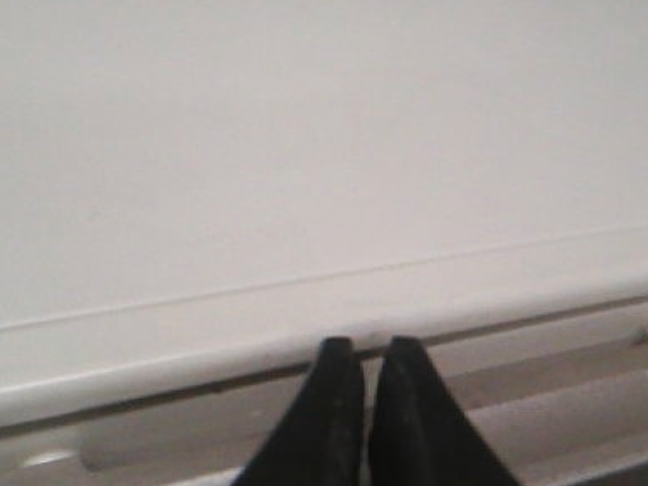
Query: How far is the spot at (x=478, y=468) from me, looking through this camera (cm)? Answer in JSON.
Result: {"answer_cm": 8.2}
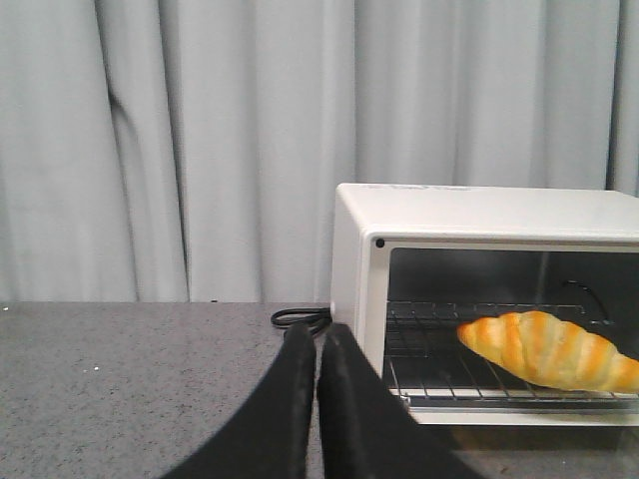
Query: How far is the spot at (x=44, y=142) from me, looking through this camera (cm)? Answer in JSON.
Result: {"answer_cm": 66.4}
